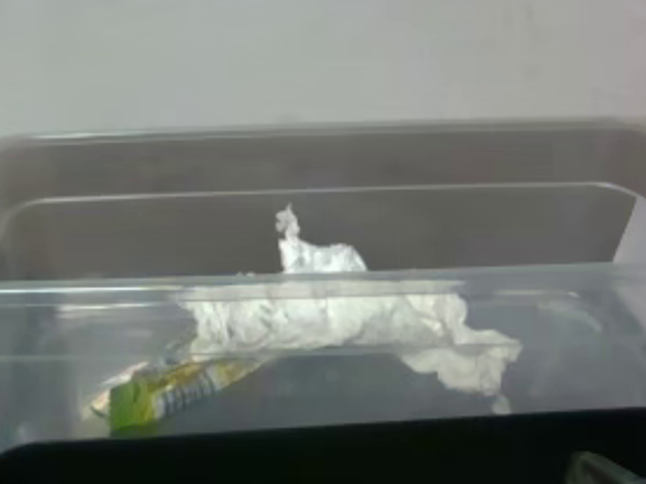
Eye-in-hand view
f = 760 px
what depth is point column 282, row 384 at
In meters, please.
about 0.285 meters
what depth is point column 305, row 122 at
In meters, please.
about 0.625 meters
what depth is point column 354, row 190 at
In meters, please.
about 0.392 meters
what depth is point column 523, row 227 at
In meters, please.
about 0.414 meters
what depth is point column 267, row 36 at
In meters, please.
about 0.583 meters
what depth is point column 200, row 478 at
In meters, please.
about 0.278 meters
